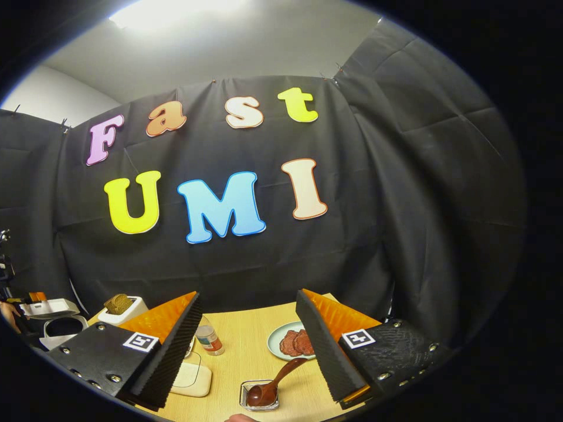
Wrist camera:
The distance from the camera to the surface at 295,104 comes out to 90 cm.
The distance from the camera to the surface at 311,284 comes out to 80 cm.
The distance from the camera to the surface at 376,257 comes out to 81 cm.
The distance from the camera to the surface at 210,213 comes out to 76 cm.
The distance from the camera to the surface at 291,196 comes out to 83 cm.
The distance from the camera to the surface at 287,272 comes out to 80 cm.
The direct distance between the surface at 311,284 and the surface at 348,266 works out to 20 cm.
